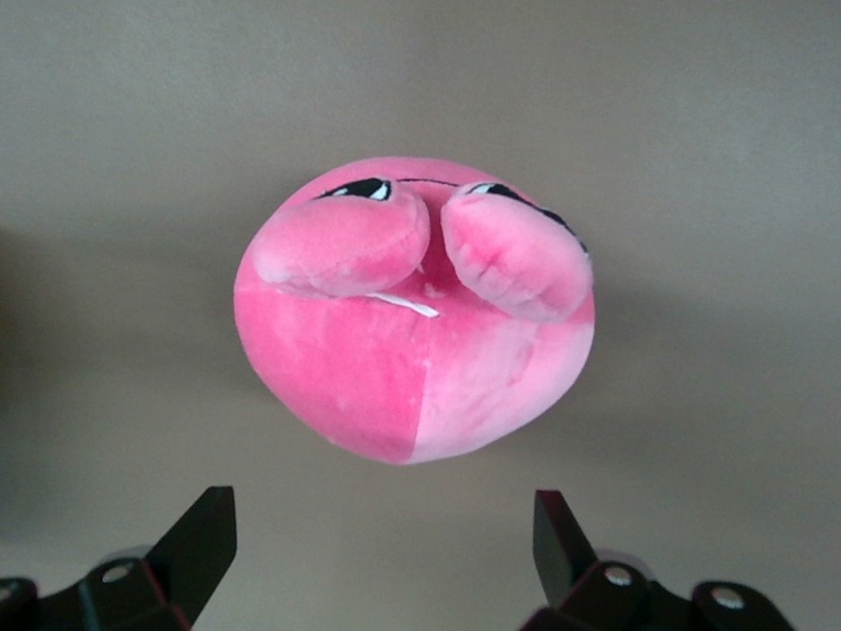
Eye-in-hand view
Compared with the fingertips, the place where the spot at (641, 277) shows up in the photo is higher.
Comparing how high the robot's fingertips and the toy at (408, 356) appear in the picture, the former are lower.
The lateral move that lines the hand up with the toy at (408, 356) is 0.5 cm right.
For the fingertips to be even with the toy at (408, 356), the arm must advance 4.4 cm.
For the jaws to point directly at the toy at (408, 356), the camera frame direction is up.
